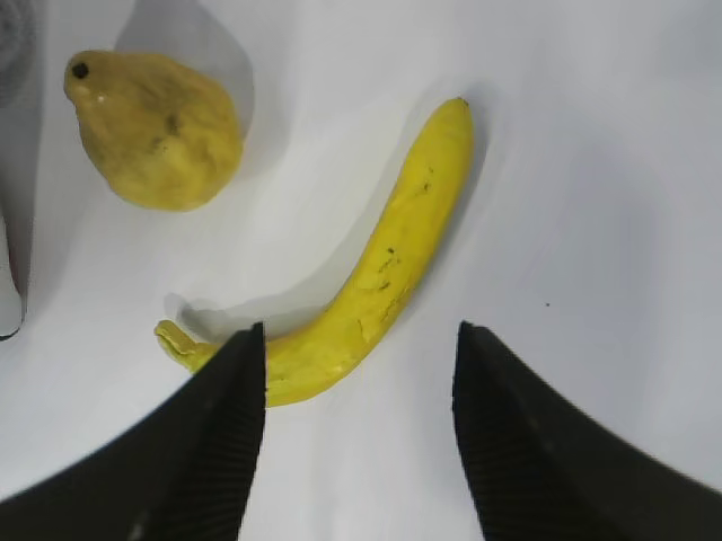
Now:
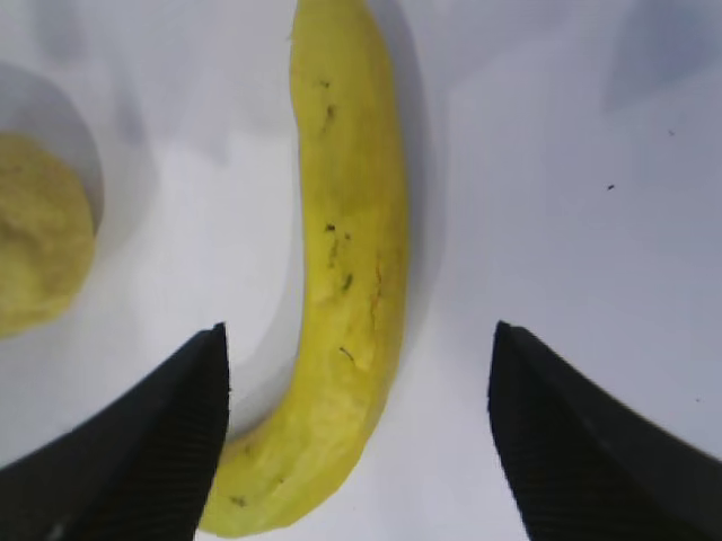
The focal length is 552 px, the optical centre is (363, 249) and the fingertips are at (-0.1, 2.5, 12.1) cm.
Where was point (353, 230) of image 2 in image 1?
[403, 258]
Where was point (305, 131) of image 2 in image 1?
[405, 190]
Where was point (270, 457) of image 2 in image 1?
[279, 362]
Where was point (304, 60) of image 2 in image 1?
[424, 149]
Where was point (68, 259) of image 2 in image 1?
[221, 180]
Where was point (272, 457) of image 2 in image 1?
[281, 363]
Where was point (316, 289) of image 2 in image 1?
[362, 279]
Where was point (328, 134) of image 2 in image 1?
[418, 198]
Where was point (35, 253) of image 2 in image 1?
[211, 172]
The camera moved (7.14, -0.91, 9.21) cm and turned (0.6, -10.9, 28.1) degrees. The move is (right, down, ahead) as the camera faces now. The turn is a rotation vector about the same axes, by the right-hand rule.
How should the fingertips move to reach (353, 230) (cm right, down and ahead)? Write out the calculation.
Match in image 1: (403, 258)
Lens distortion: small
Corrected for the turn = (403, 258) rotated by (-0.6, 10.9, -28.1) degrees = (508, 218)
Shift in x = 508 - 353 = 155 px
Pixels from centre = 508 - 363 = 145 px
Depth = (focal length * move right - pixels from centre * move ahead) / shift = (552 * 7.14 - 145 * 9.21) / 155 = (3941.28 - 1335.45) / 155 = 2605.83 / 155 = 16.8 cm
Right of the camera = (x - centre x) * depth / focal length = (353 - 363) * 16.8 / 552 = -0.3 cm
Down from the camera = (y - centre y) * depth / focal length = (230 - 249) * 16.8 / 552 = -0.6 cm
From the fingertips = (right, down, depth) - fingertips = (-0.3, -0.6, 16.8) - (-0.1, 2.5, 12.1) = (-0.2, -3.1, 4.7) cm
If I closed now, would that point be between the fingertips? no
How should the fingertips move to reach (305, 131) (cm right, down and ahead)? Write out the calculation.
Match in image 1: (405, 190)
Lens distortion: small
Corrected for the turn = (405, 190) rotated by (-0.6, 10.9, -28.1) degrees = (476, 155)
Shift in x = 476 - 305 = 171 px
Pixels from centre = 476 - 363 = 113 px
Depth = (focal length * move right - pixels from centre * move ahead) / shift = (552 * 7.14 - 113 * 9.21) / 171 = (3941.28 - 1040.73) / 171 = 2900.55 / 171 = 17.0 cm
Right of the camera = (x - centre x) * depth / focal length = (305 - 363) * 17.0 / 552 = -1.8 cm
Down from the camera = (y - centre y) * depth / focal length = (131 - 249) * 17.0 / 552 = -3.6 cm
From the fingertips = (right, down, depth) - fingertips = (-1.8, -3.6, 17.0) - (-0.1, 2.5, 12.1) = (-1.7, -6.1, 4.9) cm
If I closed now, would that point be between the fingertips? no
